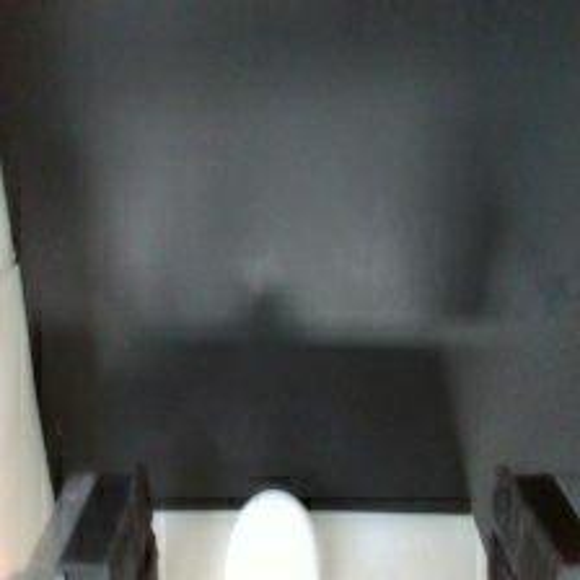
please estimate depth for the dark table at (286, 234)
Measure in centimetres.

8.9

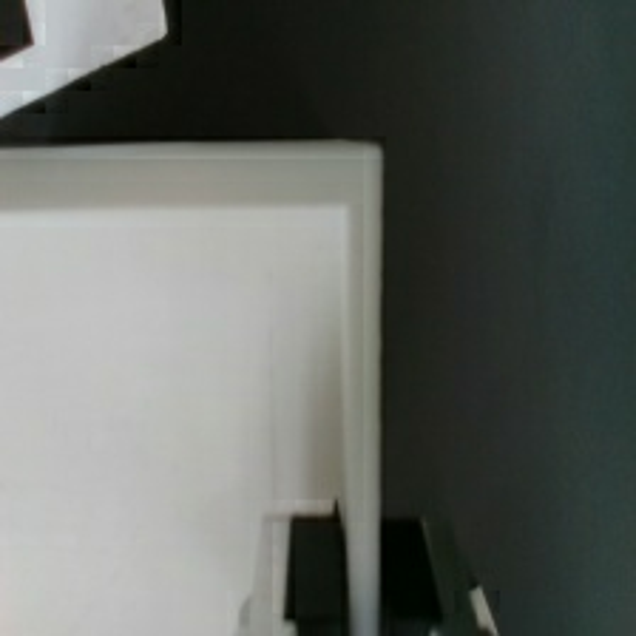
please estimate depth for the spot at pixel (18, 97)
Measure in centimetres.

16.9

